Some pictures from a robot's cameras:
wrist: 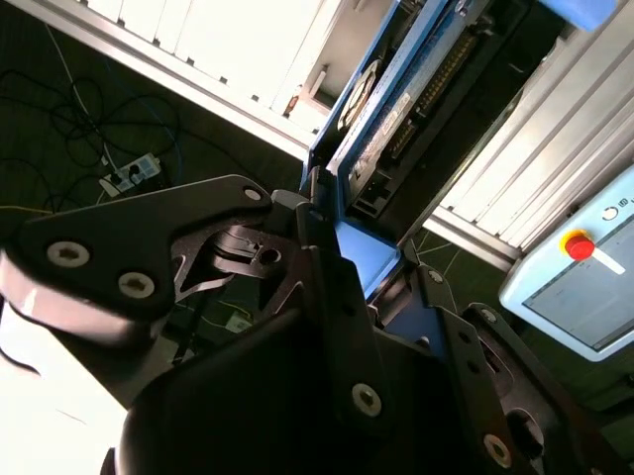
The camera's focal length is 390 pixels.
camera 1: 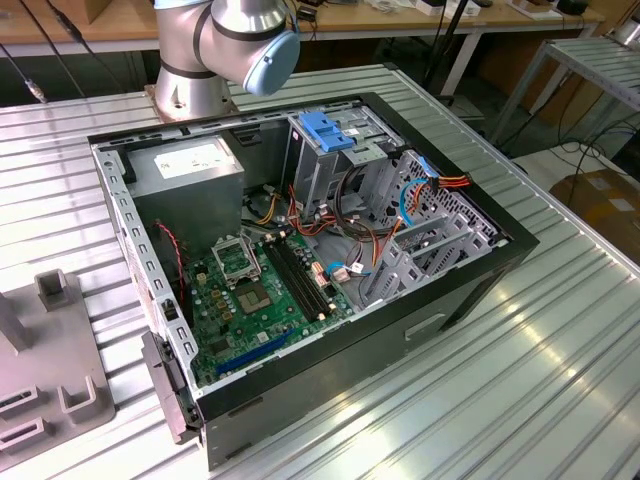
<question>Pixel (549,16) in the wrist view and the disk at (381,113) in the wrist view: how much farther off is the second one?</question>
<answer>4.0 centimetres</answer>
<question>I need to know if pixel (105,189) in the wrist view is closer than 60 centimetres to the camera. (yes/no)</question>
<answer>No</answer>
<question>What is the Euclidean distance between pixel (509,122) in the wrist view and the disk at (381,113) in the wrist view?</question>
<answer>37.5 centimetres</answer>
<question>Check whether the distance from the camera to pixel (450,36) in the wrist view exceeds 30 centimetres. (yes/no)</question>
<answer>No</answer>
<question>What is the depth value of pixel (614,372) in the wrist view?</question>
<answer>176.7 centimetres</answer>
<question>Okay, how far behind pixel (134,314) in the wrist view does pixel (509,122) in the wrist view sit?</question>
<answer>38.5 centimetres</answer>
